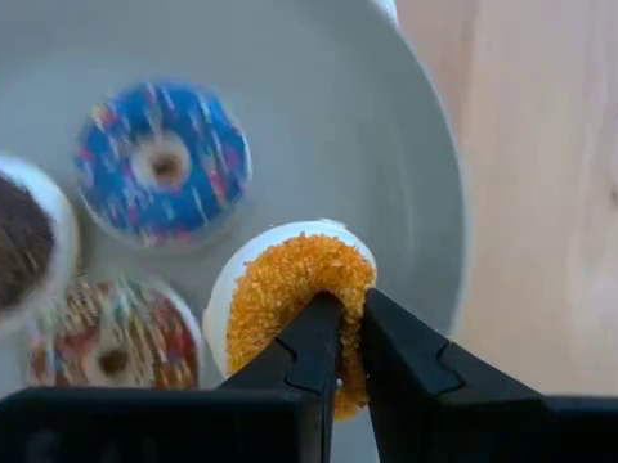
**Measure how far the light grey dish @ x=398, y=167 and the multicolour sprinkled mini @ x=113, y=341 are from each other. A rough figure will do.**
4 in

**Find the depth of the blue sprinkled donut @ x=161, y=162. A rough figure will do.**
4 in

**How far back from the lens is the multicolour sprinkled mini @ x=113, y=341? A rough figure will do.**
4 in

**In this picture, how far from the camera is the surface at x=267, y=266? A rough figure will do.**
4 in

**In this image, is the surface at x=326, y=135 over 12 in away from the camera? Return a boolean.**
false

